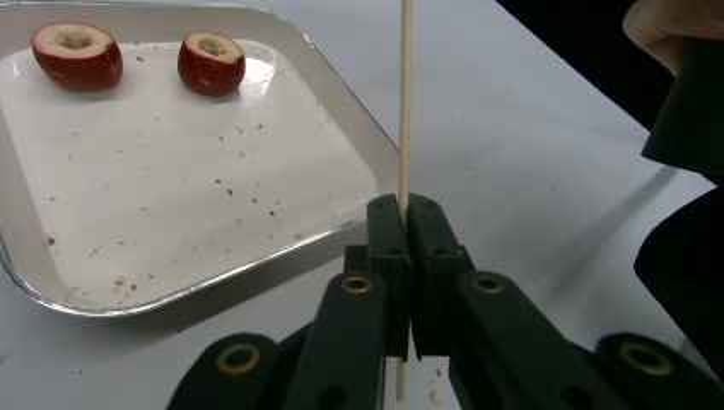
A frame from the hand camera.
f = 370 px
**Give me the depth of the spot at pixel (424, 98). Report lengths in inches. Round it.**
around 10in

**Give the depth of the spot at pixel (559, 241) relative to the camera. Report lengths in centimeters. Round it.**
around 22cm

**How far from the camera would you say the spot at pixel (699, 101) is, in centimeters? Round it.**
around 11cm

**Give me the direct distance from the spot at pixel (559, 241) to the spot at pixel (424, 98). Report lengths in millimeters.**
around 129mm

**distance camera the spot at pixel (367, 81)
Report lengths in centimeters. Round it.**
around 25cm

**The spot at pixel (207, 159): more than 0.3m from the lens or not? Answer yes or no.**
no

